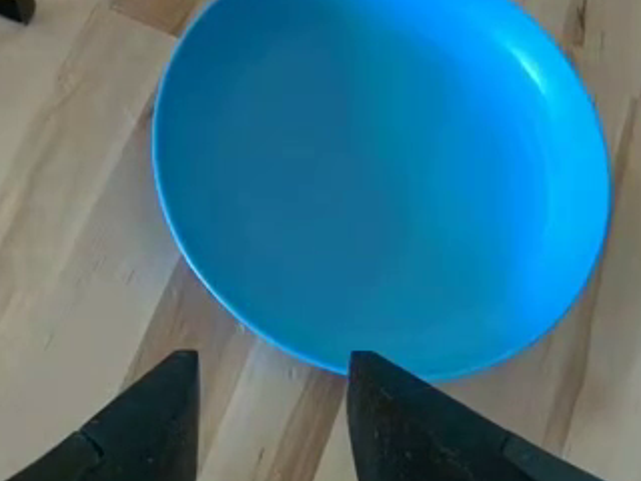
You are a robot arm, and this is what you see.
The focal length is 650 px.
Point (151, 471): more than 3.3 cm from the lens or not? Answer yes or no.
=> Yes.
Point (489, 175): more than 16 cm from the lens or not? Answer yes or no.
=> Yes.
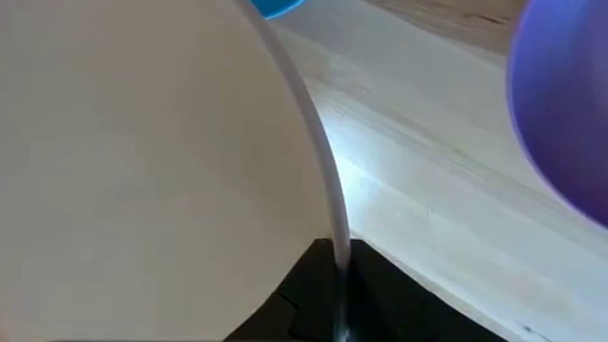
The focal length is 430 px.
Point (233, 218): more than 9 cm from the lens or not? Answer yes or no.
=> Yes.
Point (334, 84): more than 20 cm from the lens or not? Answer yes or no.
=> Yes.
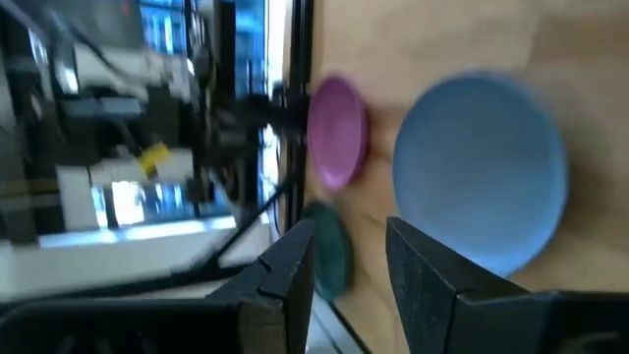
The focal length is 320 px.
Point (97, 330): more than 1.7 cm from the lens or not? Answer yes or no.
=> Yes.
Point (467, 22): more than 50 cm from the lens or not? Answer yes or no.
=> No.
